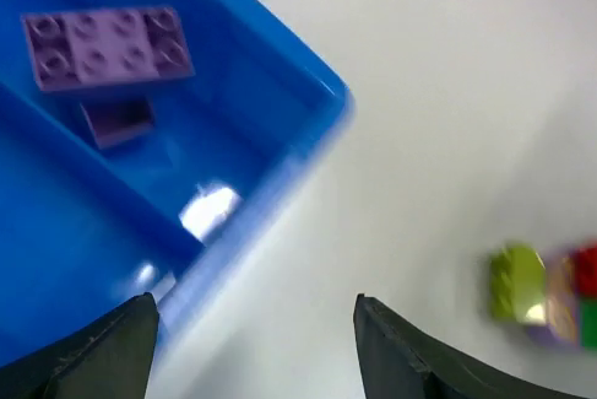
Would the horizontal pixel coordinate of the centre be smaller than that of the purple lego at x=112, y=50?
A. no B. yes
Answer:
A
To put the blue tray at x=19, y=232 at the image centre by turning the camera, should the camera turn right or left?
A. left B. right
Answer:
A
